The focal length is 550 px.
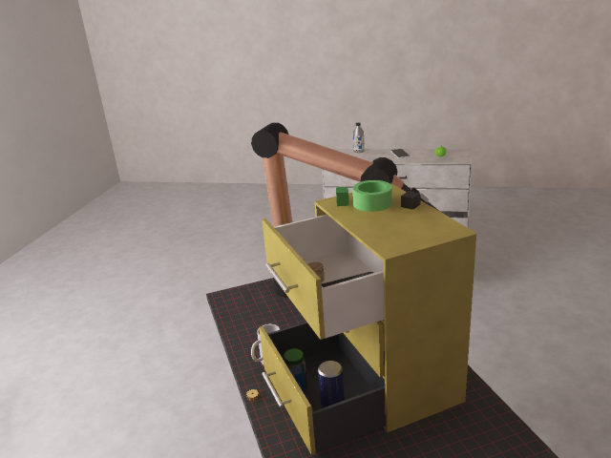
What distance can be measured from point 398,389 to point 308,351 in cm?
39.0

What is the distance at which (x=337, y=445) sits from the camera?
1.39 metres

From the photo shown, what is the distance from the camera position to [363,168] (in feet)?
5.56

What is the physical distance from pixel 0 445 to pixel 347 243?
195.0cm

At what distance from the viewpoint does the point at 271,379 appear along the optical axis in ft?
5.23

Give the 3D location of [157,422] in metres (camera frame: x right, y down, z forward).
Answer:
(-0.679, 0.885, 2.500)

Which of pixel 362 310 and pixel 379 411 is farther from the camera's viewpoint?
pixel 379 411

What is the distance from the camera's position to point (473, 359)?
2.73 m

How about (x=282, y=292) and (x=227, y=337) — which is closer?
(x=227, y=337)

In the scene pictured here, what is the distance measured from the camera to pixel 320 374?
144.1cm

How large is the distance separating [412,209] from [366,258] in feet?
0.62

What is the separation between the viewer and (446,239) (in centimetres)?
125.4

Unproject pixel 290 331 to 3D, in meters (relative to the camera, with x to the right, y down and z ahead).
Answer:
(-0.044, 0.306, 1.629)

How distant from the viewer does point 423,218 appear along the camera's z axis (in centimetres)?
136.4

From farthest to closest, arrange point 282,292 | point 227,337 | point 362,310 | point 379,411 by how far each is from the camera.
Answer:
point 282,292 > point 227,337 > point 379,411 > point 362,310

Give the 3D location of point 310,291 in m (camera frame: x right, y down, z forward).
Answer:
(0.012, 0.138, 1.207)

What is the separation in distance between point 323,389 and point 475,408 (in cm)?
41.3

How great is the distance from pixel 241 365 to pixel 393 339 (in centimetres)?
59.6

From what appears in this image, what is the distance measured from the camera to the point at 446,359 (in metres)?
1.39

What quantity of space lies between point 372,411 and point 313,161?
0.79m

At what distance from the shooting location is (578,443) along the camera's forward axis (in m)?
2.22

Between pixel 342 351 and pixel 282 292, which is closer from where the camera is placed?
pixel 342 351

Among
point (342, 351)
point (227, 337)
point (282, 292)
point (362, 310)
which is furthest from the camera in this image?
point (282, 292)
